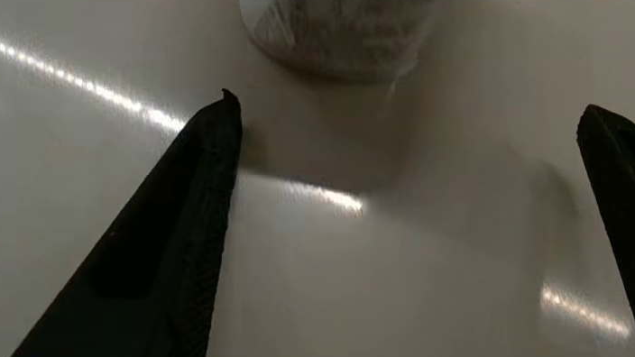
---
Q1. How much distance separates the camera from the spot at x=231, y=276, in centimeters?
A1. ~12 centimetres

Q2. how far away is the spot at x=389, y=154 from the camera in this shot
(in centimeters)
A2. ~13 centimetres

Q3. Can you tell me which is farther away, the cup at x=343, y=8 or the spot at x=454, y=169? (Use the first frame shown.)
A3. The spot at x=454, y=169

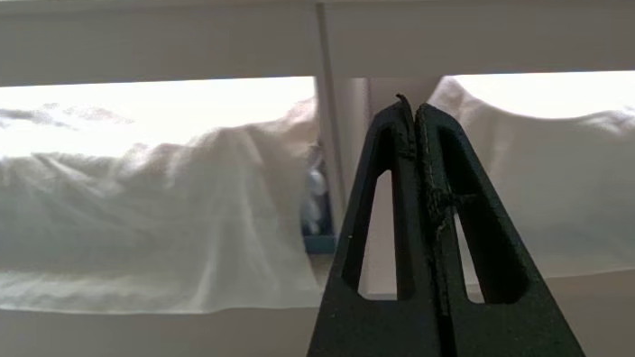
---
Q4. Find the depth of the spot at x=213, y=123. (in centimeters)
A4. ~85 centimetres

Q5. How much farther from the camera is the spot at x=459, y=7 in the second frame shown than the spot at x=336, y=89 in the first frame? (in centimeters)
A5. 39 centimetres

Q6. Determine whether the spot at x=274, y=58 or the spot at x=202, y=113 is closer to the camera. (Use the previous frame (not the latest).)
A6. The spot at x=202, y=113

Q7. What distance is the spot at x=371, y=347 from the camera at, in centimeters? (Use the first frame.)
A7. ~12 centimetres

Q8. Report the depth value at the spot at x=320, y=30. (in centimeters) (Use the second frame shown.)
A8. ~57 centimetres

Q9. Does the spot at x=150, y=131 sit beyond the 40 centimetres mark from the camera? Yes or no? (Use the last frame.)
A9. Yes

